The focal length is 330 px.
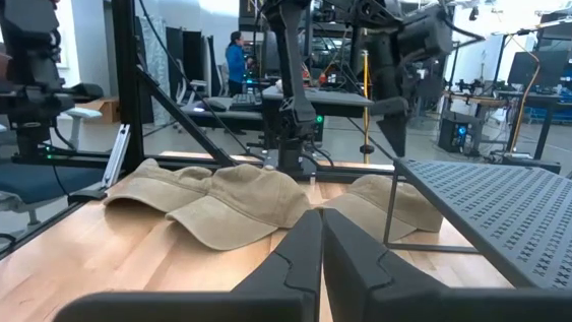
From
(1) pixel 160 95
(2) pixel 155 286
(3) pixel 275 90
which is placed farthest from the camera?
(3) pixel 275 90

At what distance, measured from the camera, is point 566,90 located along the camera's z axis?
4463 mm

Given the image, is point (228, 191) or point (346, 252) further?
point (228, 191)

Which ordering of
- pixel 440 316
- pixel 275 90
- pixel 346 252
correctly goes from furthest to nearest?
pixel 275 90
pixel 346 252
pixel 440 316

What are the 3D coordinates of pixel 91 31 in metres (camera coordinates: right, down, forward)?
(-2.895, -1.926, 4.970)

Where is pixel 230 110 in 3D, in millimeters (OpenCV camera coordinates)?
(-222, -202, 1322)

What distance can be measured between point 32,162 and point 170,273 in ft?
1.948

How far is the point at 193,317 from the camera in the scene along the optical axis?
0.112 ft

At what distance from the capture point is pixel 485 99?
4.161 m

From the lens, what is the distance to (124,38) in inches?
27.36

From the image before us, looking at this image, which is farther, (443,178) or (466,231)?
(443,178)

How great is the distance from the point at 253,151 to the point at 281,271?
1.005 meters

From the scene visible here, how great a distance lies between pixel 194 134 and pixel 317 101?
2.025 feet

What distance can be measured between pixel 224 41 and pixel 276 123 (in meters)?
4.198

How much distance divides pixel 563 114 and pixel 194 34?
17.723ft

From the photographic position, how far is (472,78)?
4.538 meters

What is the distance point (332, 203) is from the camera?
1.938 ft

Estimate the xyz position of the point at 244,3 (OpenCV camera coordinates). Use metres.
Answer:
(-0.552, -2.098, 4.411)

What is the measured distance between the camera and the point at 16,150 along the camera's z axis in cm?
83.2

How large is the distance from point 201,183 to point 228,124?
63.7cm

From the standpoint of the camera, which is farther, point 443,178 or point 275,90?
point 275,90

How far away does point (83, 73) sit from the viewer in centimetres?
490.4

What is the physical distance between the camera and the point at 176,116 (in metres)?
0.747
